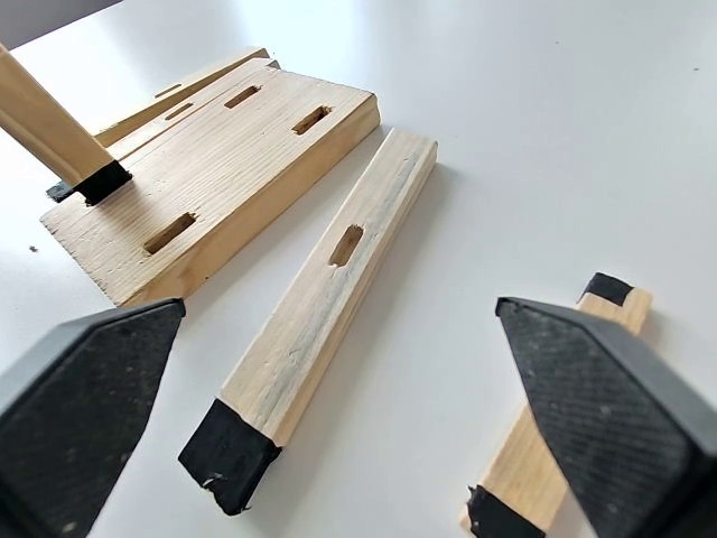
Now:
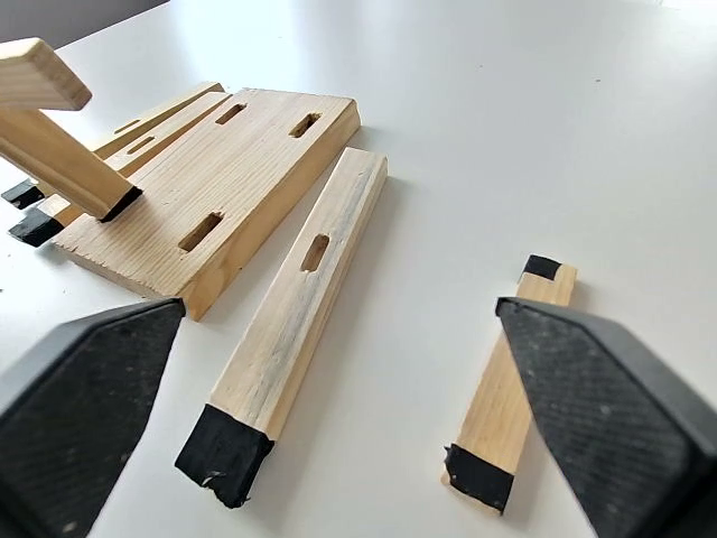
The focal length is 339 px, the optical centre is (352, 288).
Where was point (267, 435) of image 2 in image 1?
[274, 442]
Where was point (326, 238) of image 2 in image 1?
[360, 229]
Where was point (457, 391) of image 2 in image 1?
[490, 422]
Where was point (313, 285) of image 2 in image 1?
[340, 281]
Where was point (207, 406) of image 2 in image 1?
[217, 401]
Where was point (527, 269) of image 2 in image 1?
[590, 289]
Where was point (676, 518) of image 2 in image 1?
on the gripper
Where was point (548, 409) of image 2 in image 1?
on the gripper
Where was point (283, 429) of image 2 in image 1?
[293, 436]
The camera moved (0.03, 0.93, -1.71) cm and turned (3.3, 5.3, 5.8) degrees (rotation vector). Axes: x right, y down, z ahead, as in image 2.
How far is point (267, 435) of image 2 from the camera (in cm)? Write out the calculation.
Same point in image 1: (274, 442)
Lens distortion: small
With the camera's turn undone = (274, 442) rotated by (-3.3, -5.3, -5.8) degrees = (255, 480)
Shift in y = 480 - 435 = 45 px
Pixels from centre = 480 - 288 = 192 px
Depth = (focal length * move down - pixels from centre * move ahead) / shift = (339 * 0.93 - 192 * (-1.71)) / 45 = (315.27 - (-328.32)) / 45 = 643.59 / 45 = 14.3 cm
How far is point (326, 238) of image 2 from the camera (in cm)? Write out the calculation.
Same point in image 1: (360, 229)
Lens distortion: small
With the camera's turn undone = (360, 229) rotated by (-3.3, -5.3, -5.8) degrees = (324, 250)
Shift in y = 250 - 238 = 12 px
Pixels from centre = 250 - 288 = -38 px
Depth = (focal length * move down - pixels from centre * move ahead) / shift = (339 * 0.93 - (-38) * (-1.71)) / 12 = (315.27 - 64.98) / 12 = 250.29 / 12 = 20.9 cm
